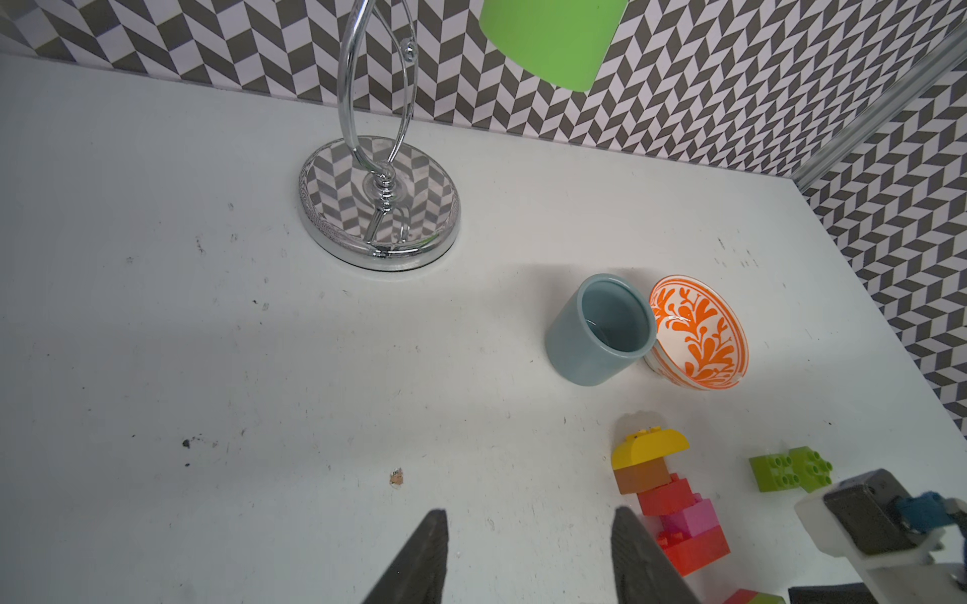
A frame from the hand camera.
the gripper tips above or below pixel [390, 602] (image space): above
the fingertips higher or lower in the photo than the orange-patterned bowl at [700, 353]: lower
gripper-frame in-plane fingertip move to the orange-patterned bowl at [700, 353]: 0.20 meters right / 0.10 meters down
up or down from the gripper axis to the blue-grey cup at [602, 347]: down
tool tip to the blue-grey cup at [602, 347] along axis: 0.17 meters
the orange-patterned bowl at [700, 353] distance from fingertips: 0.34 meters
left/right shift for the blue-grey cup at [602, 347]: 0.07 meters right
